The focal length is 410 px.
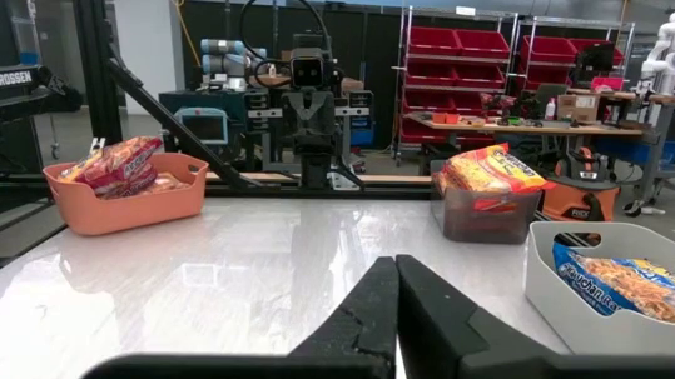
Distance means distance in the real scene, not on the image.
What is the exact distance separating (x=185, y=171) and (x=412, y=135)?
367.2cm

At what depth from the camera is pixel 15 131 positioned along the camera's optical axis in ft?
9.284

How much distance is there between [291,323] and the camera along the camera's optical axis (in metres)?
0.384

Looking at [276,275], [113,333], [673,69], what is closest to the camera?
[113,333]

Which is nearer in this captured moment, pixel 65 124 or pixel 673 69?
pixel 673 69

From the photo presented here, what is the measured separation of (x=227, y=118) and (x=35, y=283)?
2.481 m

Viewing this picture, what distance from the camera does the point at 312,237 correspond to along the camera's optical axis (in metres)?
0.586

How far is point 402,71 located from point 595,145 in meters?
1.905

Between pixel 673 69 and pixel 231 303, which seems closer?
pixel 231 303

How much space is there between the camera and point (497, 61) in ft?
13.612

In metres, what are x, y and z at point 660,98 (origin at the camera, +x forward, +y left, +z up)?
(2.786, -2.296, 0.651)

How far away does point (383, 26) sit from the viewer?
4158mm

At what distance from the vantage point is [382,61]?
4.243m

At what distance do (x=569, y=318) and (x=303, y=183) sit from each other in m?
0.511

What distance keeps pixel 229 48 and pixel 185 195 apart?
2.545 m

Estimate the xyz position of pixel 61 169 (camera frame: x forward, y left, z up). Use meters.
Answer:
(0.576, 0.384, 0.028)

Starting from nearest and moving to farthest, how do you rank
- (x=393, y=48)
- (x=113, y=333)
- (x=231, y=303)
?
(x=113, y=333), (x=231, y=303), (x=393, y=48)

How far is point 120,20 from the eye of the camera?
167.67 inches

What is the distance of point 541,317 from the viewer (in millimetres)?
404

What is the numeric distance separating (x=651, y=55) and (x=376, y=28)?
7.814 ft

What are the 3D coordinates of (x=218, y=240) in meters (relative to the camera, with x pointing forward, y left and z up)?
(0.561, 0.163, -0.071)

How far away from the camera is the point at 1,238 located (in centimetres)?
255.0
